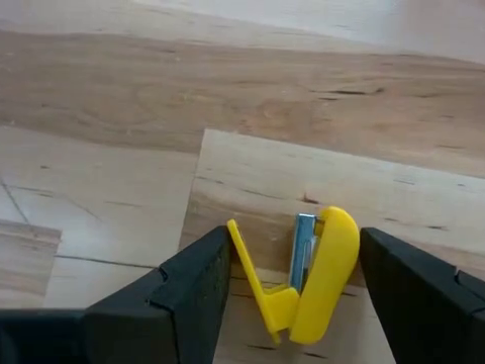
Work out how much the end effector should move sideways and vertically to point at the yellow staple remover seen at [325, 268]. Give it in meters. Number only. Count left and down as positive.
[-0.007, 0.001]
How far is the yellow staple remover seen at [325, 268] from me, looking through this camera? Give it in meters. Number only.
0.097
